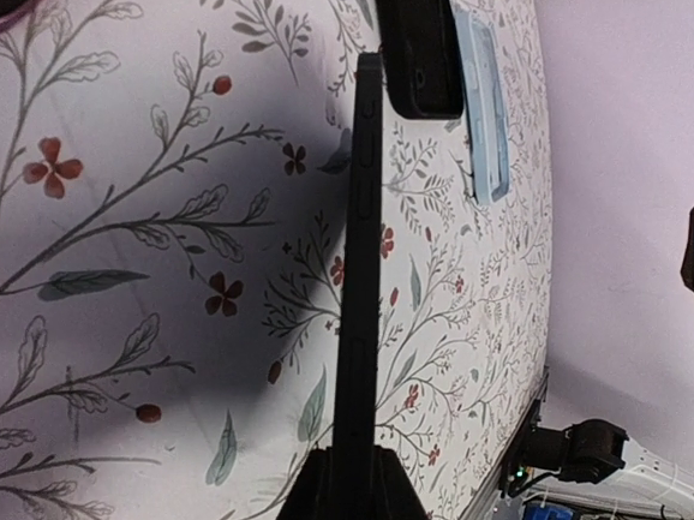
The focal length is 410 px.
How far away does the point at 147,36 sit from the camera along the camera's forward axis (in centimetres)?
9.1

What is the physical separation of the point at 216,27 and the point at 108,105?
4.5cm

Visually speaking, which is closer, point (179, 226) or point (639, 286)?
point (179, 226)

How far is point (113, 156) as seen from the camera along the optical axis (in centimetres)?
8.9

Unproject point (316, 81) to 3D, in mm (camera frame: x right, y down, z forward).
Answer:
(-12, -69, 148)

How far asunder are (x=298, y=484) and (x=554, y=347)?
0.741 m

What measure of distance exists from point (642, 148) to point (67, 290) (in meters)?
0.763

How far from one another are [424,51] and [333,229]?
129mm

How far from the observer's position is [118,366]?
0.092 meters

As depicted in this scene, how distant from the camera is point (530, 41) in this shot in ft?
1.666

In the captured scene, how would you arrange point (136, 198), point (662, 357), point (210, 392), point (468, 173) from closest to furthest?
point (136, 198)
point (210, 392)
point (468, 173)
point (662, 357)

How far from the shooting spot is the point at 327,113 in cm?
15.5

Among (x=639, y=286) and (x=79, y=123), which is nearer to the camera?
(x=79, y=123)

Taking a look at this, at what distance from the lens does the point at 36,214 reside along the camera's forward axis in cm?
7.4

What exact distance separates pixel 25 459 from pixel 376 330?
9.1 centimetres

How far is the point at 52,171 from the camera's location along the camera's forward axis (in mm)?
77

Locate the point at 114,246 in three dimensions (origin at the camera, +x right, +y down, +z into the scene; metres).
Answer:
(-0.058, -0.003, 0.091)

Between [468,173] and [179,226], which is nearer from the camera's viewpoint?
[179,226]

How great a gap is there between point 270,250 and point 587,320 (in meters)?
0.695

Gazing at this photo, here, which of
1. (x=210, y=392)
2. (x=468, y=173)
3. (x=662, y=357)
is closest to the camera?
(x=210, y=392)

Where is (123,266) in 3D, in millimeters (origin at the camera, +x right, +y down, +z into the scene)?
(-57, 2, 94)

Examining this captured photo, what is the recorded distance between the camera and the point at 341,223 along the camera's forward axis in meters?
0.166

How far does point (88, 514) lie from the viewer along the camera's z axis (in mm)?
81
